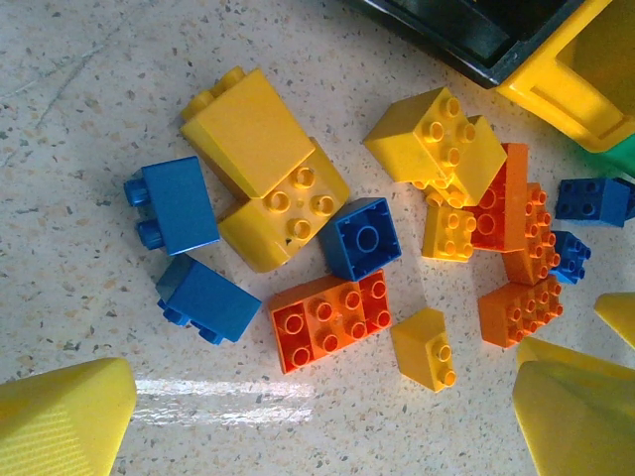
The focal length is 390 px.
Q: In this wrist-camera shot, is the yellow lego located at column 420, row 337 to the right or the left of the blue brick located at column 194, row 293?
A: right
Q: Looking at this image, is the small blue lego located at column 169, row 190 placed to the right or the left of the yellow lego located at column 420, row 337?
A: left
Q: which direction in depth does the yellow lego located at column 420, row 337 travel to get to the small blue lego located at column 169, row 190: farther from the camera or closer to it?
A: closer
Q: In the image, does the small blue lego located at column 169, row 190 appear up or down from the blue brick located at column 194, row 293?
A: up
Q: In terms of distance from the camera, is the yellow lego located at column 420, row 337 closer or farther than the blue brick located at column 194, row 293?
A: farther
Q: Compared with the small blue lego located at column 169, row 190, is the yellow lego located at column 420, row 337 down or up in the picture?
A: down
